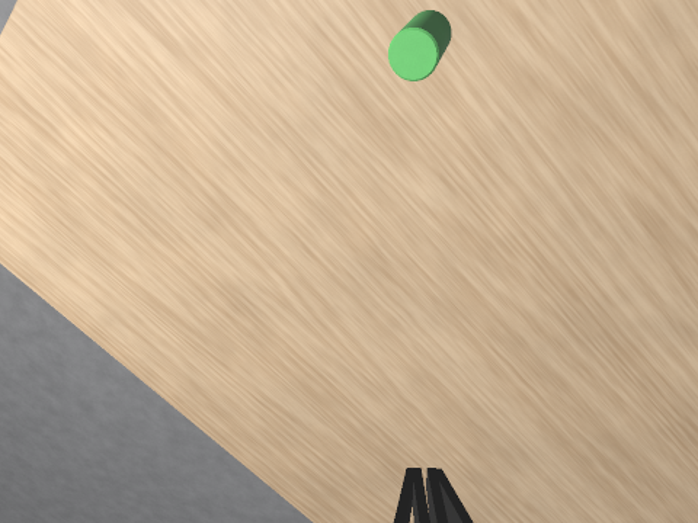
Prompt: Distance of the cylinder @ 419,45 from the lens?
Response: 11.9in from the camera.

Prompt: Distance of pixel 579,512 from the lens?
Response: 22.2in from the camera.

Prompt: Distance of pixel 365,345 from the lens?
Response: 20.4in from the camera.

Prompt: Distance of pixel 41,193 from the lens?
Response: 20.6in from the camera.

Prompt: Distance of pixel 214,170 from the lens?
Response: 18.1in from the camera.

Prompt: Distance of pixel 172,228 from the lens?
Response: 19.9in from the camera.

